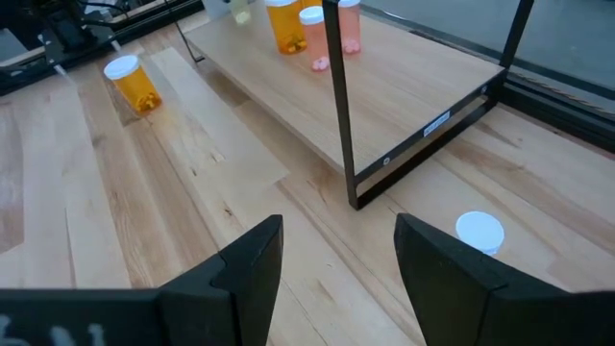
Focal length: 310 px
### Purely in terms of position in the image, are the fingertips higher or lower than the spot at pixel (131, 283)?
higher

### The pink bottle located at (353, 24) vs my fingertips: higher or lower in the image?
higher

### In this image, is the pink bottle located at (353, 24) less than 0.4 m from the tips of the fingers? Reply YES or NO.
YES

